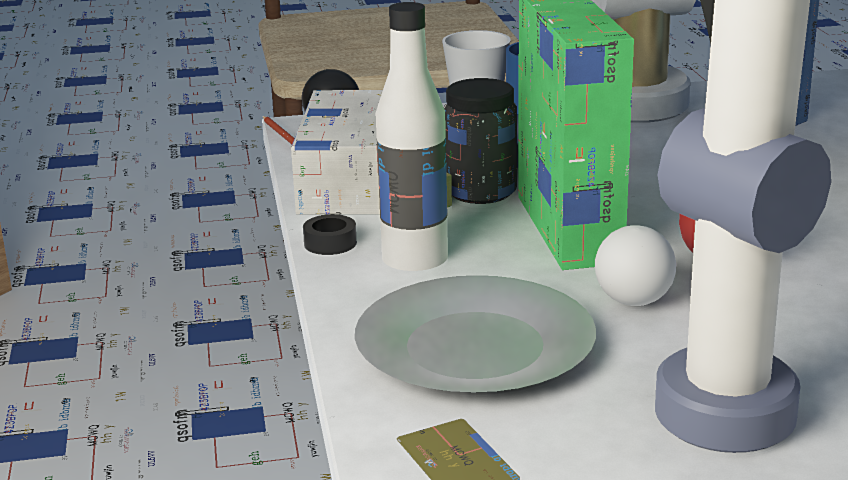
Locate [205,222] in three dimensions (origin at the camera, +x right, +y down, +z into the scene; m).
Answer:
(-0.453, -0.036, 2.825)

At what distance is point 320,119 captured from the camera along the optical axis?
136.2 centimetres

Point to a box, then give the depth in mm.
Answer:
(337, 154), 1295 mm

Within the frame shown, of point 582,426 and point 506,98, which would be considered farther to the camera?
point 506,98

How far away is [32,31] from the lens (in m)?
4.163

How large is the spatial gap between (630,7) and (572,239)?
1.342 ft

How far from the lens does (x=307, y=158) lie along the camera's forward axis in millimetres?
1299

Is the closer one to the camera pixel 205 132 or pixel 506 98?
pixel 506 98

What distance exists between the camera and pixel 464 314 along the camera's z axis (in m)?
1.121

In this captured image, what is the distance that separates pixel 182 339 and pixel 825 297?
1.452 m

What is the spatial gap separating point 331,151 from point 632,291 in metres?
0.344

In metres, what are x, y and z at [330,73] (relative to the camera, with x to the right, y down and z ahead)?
(-0.104, -0.185, 1.512)

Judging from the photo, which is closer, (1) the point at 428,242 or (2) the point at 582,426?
(2) the point at 582,426

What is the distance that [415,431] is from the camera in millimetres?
970

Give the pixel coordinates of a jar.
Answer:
(481,140)

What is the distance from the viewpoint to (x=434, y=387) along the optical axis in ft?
3.254

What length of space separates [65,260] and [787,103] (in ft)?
6.730

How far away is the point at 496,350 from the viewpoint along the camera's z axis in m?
1.065

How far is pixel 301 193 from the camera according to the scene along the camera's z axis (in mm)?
1315
